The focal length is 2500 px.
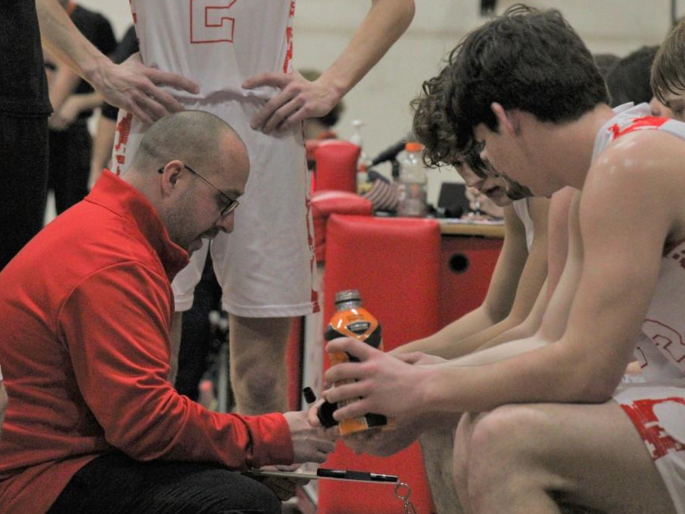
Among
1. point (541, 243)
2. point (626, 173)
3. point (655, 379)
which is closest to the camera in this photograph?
point (626, 173)

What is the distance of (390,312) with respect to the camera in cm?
675

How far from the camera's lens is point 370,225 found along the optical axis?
6746 millimetres

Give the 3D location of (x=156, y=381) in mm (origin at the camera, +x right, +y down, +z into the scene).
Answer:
(-304, 204, 4098)

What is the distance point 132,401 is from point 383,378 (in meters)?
0.50

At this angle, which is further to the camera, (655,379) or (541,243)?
(541,243)

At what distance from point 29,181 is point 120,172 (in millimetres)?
239

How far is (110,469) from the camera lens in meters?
4.19

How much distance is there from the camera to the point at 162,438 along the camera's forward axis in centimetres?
414

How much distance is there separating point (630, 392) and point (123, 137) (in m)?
1.94

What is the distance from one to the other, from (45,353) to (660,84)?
1.36 m

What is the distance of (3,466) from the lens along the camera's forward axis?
423cm

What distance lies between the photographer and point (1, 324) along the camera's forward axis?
13.8 ft

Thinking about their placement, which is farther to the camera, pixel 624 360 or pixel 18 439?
pixel 18 439

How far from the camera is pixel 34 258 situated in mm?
4230

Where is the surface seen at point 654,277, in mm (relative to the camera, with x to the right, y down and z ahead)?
(427, 28, 3415)

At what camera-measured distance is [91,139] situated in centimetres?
1267

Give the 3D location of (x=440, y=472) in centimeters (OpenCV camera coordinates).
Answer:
(21, 45, 523)

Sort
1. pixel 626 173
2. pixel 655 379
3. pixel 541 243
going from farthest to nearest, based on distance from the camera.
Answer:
1. pixel 541 243
2. pixel 655 379
3. pixel 626 173

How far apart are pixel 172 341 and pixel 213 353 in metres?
6.37

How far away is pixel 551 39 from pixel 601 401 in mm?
588

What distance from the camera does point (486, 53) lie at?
384 centimetres

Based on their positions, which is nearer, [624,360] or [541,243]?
[624,360]
